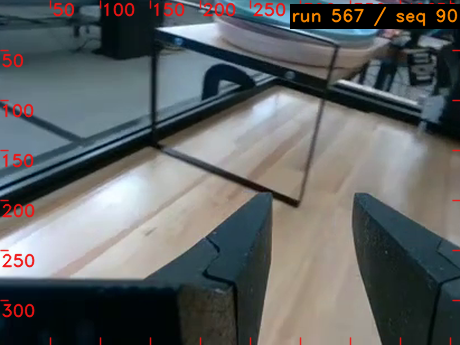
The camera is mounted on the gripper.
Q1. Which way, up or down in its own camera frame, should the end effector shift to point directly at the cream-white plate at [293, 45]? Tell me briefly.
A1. Up in the wrist-cam view.

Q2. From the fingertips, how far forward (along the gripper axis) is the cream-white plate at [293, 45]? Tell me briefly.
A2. About 24.9 centimetres along the axis.

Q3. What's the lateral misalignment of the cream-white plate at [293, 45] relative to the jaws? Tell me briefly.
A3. Something like 0.2 centimetres left.

